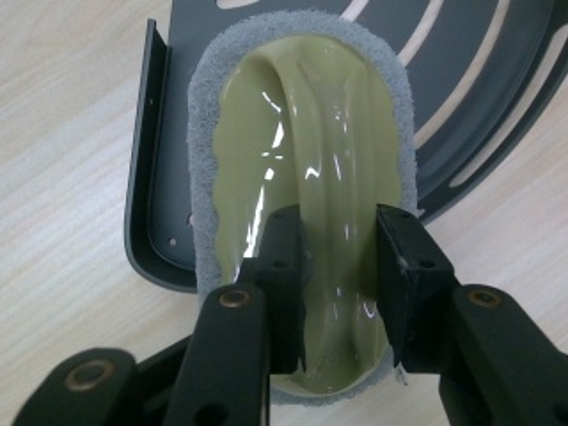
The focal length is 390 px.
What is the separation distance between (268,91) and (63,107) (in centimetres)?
16.1

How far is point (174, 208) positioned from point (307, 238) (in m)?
0.141

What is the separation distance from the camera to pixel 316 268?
0.097 meters

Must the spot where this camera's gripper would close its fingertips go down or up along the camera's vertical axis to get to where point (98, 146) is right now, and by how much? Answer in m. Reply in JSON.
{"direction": "up", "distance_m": 0.043}

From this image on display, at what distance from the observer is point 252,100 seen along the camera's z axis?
0.106 metres

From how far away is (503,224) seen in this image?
0.790 feet

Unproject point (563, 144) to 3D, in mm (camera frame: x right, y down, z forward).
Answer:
(182, -45, 240)

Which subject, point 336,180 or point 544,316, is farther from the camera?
point 544,316

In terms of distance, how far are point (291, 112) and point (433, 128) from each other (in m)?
0.165

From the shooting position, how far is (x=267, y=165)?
109 mm

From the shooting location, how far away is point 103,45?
21.1cm

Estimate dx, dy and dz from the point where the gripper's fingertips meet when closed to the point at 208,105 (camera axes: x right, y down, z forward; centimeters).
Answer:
(-3.8, -3.9, 0.5)

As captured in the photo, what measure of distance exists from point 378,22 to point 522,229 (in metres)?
0.160

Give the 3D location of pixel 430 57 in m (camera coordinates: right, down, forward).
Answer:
(0.088, -0.093, 0.226)

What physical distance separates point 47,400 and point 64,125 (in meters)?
0.197

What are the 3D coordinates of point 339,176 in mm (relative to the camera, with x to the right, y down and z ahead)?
(14, -9, 96)

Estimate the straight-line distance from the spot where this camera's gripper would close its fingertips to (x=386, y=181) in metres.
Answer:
0.023

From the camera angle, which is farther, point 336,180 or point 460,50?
point 460,50

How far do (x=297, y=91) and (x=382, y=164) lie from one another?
0.118 ft

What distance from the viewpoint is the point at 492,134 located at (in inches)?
8.91

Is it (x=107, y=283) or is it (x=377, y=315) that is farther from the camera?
(x=107, y=283)

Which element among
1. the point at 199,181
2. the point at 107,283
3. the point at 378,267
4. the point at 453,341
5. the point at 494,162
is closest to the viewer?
the point at 453,341

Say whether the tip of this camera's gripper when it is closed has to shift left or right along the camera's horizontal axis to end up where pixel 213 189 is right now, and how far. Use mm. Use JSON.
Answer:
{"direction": "left", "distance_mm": 37}

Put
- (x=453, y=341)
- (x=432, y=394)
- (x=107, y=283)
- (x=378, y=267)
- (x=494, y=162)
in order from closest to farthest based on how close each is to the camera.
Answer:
(x=453, y=341), (x=378, y=267), (x=494, y=162), (x=107, y=283), (x=432, y=394)

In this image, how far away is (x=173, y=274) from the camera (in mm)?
202

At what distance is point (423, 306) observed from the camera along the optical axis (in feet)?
0.247

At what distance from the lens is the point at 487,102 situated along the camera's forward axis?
0.757ft
